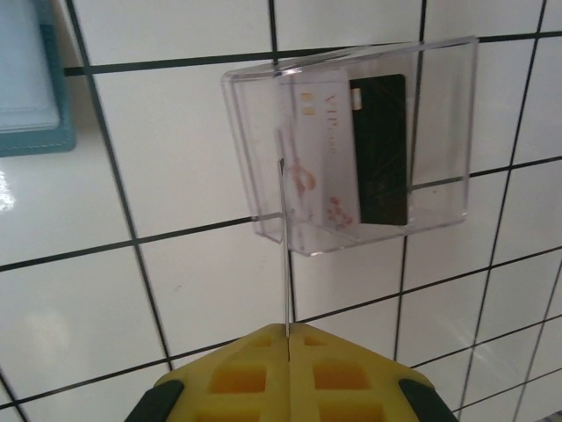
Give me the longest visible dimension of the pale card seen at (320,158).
9.1 cm

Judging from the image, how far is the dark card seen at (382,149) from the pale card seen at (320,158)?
3.4 cm

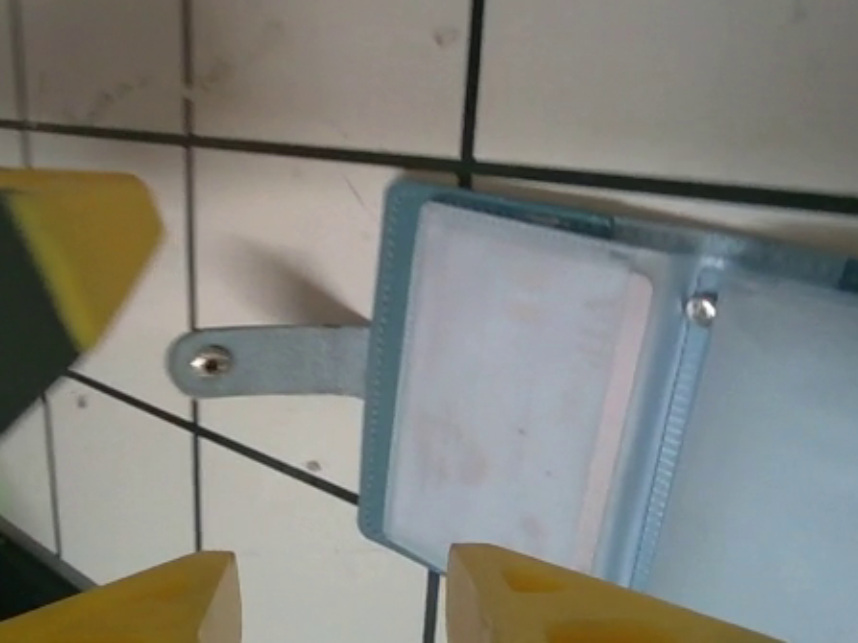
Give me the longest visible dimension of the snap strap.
5.4 cm

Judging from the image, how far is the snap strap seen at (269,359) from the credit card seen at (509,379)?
6.7 cm

